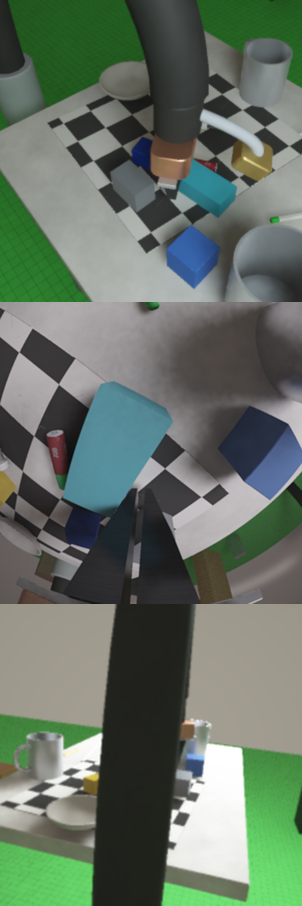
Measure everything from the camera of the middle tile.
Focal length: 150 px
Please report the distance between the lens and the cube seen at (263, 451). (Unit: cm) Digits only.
7.4

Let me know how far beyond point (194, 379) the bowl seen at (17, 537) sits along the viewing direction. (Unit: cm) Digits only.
9.7

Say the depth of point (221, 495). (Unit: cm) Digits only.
14.2

